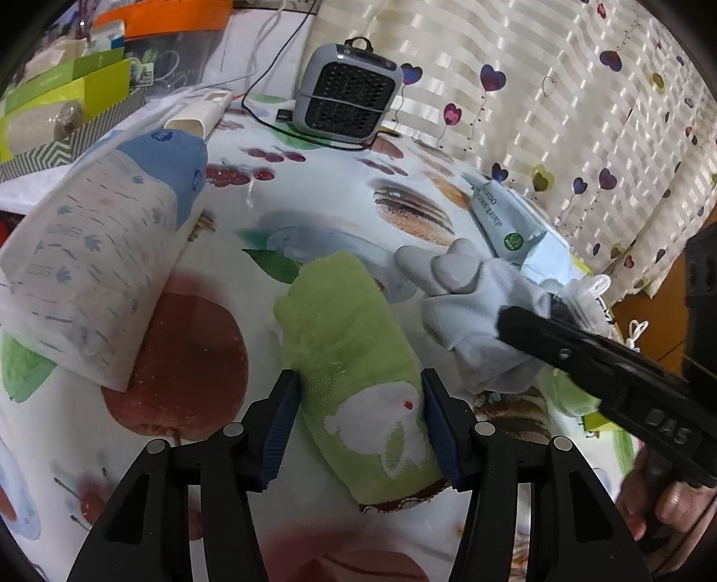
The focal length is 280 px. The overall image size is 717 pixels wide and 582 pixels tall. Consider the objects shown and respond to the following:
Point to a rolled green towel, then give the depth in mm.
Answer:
(354, 340), 106 mm

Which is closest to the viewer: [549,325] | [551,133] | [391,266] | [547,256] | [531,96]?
[549,325]

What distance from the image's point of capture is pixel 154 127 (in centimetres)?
23.5

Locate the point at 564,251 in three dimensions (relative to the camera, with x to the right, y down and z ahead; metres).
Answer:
(0.230, -0.059, 0.239)

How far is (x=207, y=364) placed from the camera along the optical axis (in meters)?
0.12

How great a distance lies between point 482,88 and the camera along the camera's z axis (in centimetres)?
40.9

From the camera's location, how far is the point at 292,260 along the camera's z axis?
0.17 m

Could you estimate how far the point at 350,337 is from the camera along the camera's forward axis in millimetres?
107

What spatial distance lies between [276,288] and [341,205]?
112 mm

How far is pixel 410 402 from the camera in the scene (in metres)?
0.10

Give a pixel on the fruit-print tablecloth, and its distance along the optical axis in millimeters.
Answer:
[188,358], 116 millimeters

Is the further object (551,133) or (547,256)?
(551,133)

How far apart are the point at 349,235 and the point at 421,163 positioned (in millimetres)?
261

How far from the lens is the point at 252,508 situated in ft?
0.29

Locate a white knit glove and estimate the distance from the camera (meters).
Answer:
[471, 304], 0.121 meters

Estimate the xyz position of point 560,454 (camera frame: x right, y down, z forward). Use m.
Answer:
(0.059, 0.044, 0.055)

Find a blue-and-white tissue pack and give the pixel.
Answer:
[102,269]

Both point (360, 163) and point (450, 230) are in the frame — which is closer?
point (450, 230)

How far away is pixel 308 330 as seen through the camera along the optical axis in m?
0.11

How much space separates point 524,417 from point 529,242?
17.2cm

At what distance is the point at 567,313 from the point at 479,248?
0.12 meters
